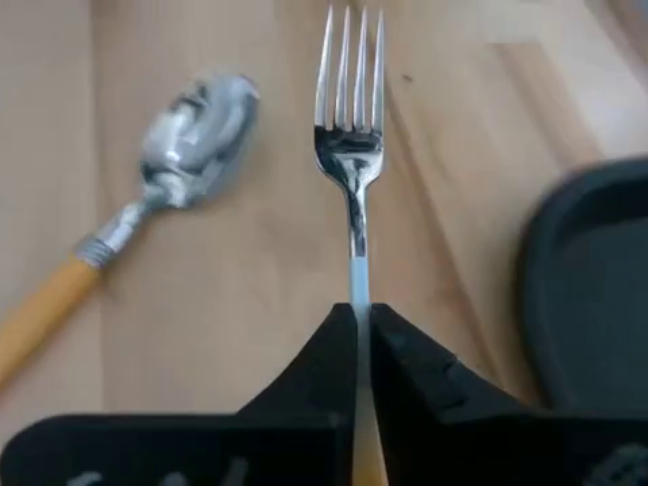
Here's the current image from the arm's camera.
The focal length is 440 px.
Please estimate how far the fork at (x=353, y=149) lies from pixel (x=610, y=215). [inches]
4.6 in
Tell me the distance between the camera and the fork at (x=353, y=149). [inches]
5.5 in
Give the depth of pixel (x=558, y=311) relative to the camera. [inches]
6.5 in
